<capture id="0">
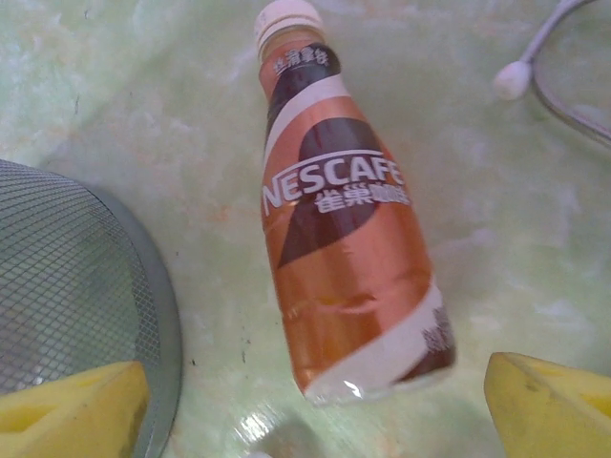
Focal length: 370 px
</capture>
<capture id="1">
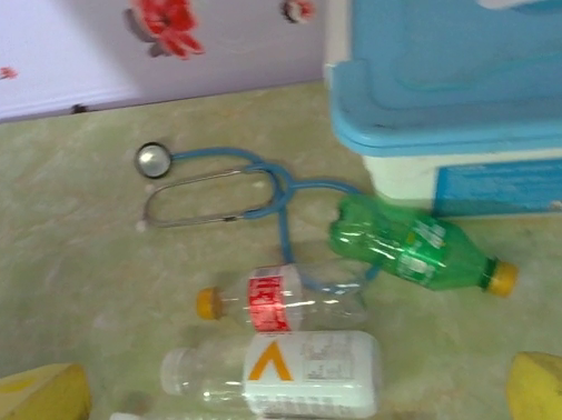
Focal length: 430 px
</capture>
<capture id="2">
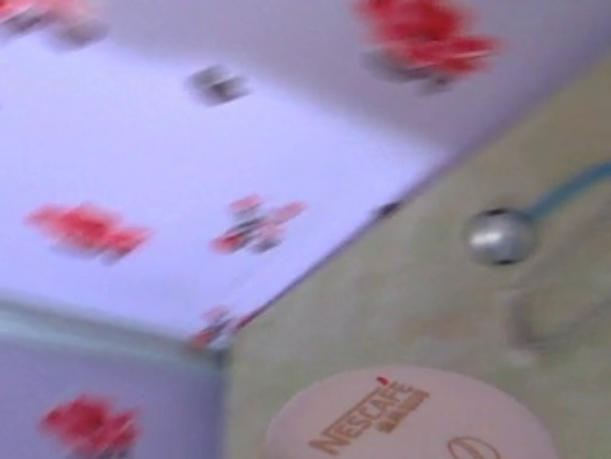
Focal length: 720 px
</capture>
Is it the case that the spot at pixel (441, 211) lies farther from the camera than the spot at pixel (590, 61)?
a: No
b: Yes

b

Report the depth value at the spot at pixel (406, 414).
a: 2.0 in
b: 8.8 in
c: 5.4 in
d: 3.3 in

d

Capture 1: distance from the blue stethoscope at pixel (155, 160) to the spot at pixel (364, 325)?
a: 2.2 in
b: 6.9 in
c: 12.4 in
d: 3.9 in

c

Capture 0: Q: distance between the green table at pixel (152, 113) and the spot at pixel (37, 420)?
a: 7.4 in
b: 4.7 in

a

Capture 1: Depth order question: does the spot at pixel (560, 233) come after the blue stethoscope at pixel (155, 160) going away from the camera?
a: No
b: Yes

a

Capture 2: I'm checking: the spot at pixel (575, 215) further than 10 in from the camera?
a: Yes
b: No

a

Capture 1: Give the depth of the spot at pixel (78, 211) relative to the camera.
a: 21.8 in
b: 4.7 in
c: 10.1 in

a

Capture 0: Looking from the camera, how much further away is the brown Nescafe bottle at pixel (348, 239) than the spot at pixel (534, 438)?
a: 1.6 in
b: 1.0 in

a

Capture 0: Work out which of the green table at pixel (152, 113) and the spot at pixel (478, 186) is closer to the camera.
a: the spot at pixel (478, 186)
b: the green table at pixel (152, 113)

a

